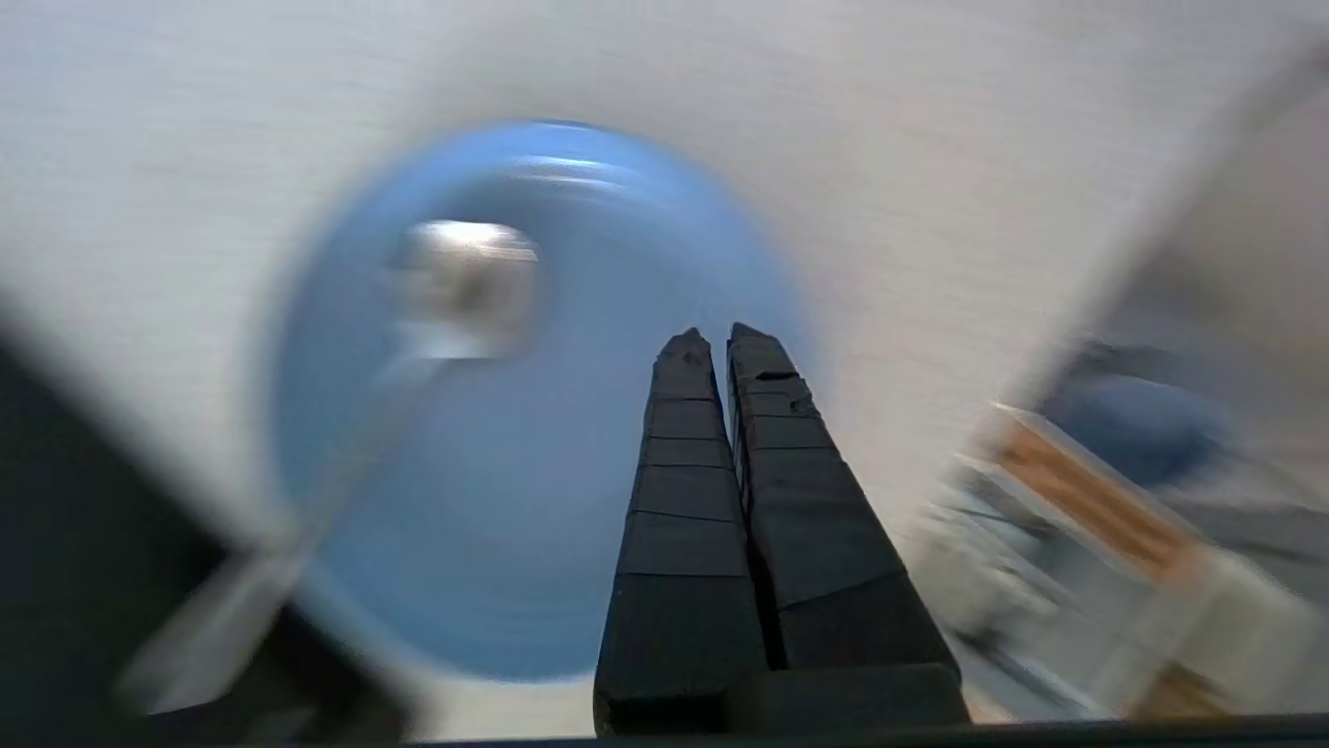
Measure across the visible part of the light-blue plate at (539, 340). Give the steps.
True size ≈ 21.7 cm
Opposite edges: (326, 627), (676, 157)
Apparent size = √((676 − 326)² + (627 − 157)²) = 586 px
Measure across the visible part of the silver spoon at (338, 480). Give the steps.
True size ≈ 21.5 cm
Opposite edges: (191, 706), (505, 226)
Apparent size = √((505 − 191)² + (706 − 226)²) = 574 px
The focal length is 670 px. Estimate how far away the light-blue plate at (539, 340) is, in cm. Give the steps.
Distance from the camera = focal length × true size ÷ apparent size = 670 × 21.7 ÷ 586 = 24.8 cm
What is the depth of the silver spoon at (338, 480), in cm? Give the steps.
Distance from the camera = focal length × true size ÷ apparent size = 670 × 21.5 ÷ 574 = 25.1 cm
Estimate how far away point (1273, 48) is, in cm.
25.8
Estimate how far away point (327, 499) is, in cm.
24.7
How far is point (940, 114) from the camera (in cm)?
26.4
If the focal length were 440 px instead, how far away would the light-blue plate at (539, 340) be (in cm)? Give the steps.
Distance from the camera = focal length × true size ÷ apparent size = 440 × 21.7 ÷ 586 = 16.3 cm
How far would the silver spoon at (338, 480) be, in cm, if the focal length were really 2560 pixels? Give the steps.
Distance from the camera = focal length × true size ÷ apparent size = 2560 × 21.5 ÷ 574 = 95.9 cm
